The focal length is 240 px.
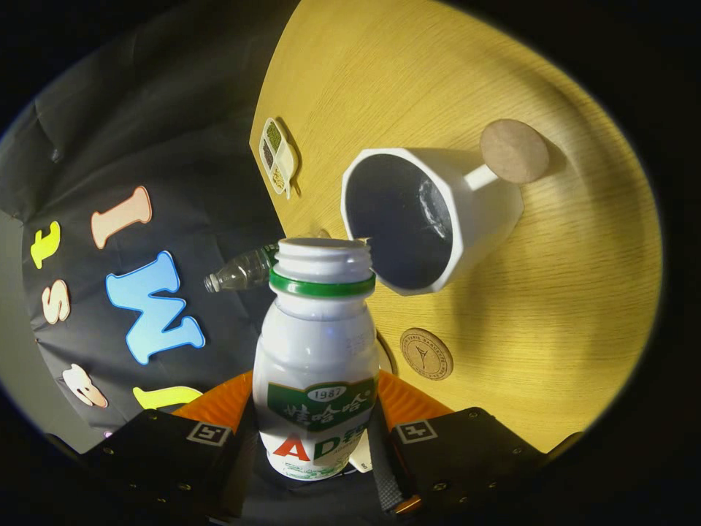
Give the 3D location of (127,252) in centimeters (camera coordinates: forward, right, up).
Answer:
(48.6, -66.2, 4.7)

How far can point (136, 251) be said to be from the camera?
499 millimetres

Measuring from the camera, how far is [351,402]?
0.274 ft

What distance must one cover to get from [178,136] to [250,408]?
95.5cm

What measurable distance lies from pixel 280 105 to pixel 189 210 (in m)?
0.445

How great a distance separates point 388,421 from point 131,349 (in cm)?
78.2

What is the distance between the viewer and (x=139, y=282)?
492 mm

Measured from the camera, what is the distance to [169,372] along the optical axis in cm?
47.4

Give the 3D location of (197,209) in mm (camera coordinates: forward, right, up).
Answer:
(587, -444, 190)

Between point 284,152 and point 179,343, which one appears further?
point 179,343

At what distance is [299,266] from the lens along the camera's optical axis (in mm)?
80

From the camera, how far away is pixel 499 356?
7.86 inches

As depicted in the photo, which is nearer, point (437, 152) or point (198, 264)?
point (437, 152)

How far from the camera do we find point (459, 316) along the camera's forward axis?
23.5 cm

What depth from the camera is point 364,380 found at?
0.286 feet

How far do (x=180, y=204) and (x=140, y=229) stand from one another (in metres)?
0.159

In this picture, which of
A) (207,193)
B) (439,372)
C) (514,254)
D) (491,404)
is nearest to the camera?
(514,254)
